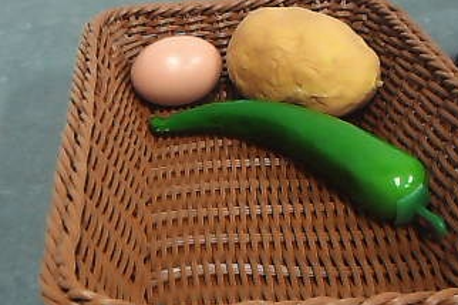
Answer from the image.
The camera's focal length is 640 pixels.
From the orange round fruit at x=302, y=59, how far is the green pepper at x=320, y=146?
A) 4cm
B) 11cm
C) 6cm
Answer: C
Depth of the orange round fruit at x=302, y=59 from the viewer?
A) 60cm
B) 36cm
C) 101cm
D) 21cm
Answer: B
In three-dimensional space, how far apart are the smaller pale pink fruit at x=178, y=70 and the wicker basket at x=105, y=241?
A) 16cm
B) 10cm
C) 27cm
D) 46cm
Answer: A
